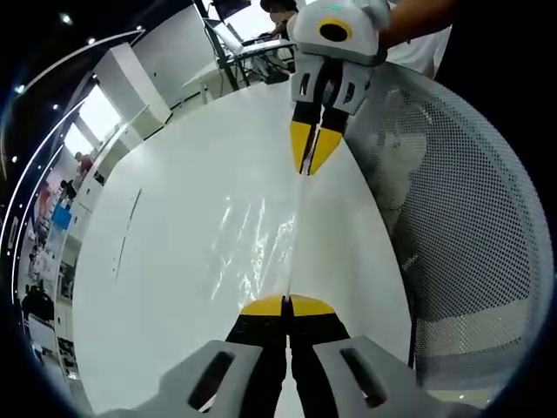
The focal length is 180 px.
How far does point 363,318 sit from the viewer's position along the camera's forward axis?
0.549ft

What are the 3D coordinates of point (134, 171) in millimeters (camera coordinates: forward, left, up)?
(579, 625, 157)

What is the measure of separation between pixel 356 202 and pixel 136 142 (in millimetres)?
3291

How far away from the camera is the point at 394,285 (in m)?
0.17

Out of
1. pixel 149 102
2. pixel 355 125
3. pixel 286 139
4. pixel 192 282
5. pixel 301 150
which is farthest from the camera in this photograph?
pixel 149 102

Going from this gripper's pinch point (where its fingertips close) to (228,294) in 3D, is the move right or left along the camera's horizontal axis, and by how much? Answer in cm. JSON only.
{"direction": "left", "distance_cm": 7.2}

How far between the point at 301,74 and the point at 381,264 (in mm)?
231

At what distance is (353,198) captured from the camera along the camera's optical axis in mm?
251

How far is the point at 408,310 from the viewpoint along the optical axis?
0.502 feet

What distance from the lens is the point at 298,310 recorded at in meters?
0.09

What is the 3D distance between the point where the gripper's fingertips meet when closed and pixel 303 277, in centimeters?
10.0

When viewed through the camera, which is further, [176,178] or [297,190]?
[176,178]

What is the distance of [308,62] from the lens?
0.467ft

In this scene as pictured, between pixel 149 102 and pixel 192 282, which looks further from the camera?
pixel 149 102

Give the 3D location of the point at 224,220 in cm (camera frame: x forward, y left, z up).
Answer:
(29.4, 9.7, -2.0)

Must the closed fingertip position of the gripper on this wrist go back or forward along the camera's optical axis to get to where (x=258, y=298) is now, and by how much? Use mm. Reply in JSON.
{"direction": "forward", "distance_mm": 89}

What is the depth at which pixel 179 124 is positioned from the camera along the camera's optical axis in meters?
0.65

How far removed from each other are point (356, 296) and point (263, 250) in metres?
0.14

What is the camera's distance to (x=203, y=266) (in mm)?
259

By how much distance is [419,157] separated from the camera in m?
0.18

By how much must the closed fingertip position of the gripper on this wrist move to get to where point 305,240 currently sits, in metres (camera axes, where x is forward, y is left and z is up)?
(0.115, -0.033, 0.008)

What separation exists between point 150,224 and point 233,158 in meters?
0.25

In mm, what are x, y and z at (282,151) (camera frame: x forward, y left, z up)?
(346, 1, 111)

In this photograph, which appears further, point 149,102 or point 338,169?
point 149,102

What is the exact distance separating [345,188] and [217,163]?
28.2cm

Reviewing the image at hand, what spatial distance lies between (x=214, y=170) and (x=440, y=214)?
410mm

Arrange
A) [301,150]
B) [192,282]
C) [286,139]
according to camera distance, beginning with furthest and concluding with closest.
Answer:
1. [286,139]
2. [192,282]
3. [301,150]
